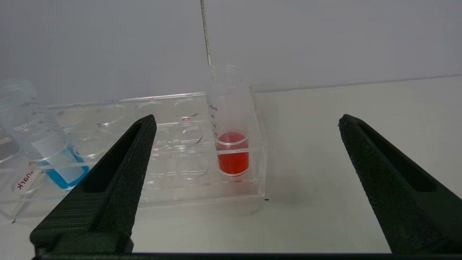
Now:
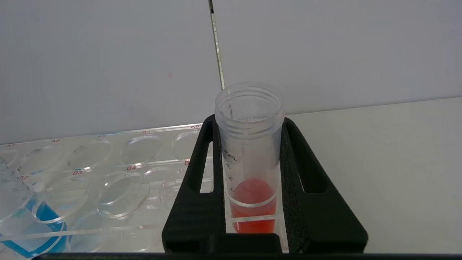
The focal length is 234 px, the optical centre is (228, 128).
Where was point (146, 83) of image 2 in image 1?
[151, 56]
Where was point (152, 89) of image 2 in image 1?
[156, 61]
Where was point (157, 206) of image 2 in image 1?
[164, 153]
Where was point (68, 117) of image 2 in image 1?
[82, 84]
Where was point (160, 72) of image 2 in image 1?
[164, 47]
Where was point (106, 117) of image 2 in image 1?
[115, 85]
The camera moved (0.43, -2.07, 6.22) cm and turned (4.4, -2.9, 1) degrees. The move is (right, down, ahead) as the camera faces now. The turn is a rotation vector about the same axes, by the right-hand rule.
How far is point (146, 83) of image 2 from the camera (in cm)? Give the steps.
Same point in image 1: (151, 56)
Lens distortion: small
With the camera's turn undone = (151, 56) rotated by (-4.4, 2.9, -1) degrees = (164, 77)
Parallax in x = 164 - 146 = 18 px
Pixels from centre = 164 - 228 = -64 px
Depth = (focal length * move right - pixels from centre * move ahead) / parallax = (234 * 0.43 - (-64) * 6.22) / 18 = (100.62 - (-398.08)) / 18 = 498.7 / 18 = 27.7 cm
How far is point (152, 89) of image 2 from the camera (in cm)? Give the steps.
Same point in image 1: (156, 61)
Lens distortion: small
With the camera's turn undone = (156, 61) rotated by (-4.4, 2.9, -1) degrees = (169, 82)
Parallax in x = 169 - 152 = 17 px
Pixels from centre = 169 - 228 = -59 px
Depth = (focal length * move right - pixels from centre * move ahead) / parallax = (234 * 0.43 - (-59) * 6.22) / 17 = (100.62 - (-366.98)) / 17 = 467.6 / 17 = 27.5 cm
